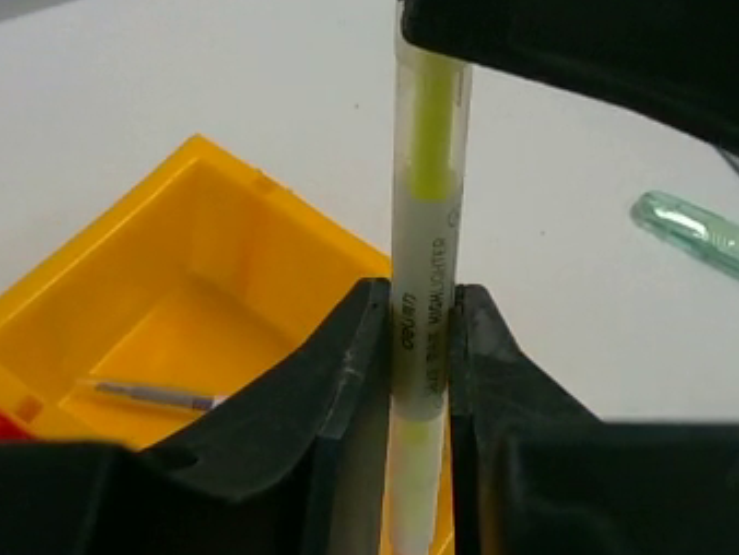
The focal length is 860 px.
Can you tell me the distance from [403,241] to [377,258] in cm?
18.7

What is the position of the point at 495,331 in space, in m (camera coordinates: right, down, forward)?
(0.017, 0.007, 0.118)

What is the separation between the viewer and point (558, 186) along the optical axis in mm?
445

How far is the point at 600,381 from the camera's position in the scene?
0.390 meters

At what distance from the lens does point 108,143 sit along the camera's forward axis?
41.0 cm

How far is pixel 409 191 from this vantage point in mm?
116

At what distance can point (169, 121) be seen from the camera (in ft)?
1.387

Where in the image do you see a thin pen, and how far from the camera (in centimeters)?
(151, 392), 33.9 centimeters

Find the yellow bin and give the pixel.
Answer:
[162, 261]

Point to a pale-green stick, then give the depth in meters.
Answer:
(709,239), 0.432 meters

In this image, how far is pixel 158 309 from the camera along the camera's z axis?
1.198ft

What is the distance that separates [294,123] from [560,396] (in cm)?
35.9

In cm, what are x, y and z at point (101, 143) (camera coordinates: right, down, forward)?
(-12.5, -6.4, 40.9)

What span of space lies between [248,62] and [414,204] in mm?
358

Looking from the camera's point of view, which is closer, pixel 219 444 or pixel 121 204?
pixel 219 444

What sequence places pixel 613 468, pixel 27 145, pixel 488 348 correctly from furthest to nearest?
pixel 27 145 → pixel 488 348 → pixel 613 468

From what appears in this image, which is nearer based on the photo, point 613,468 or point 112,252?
point 613,468

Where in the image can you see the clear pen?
(436, 140)

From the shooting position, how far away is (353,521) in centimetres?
9.0

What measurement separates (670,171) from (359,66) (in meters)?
0.183

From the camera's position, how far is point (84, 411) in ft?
1.103
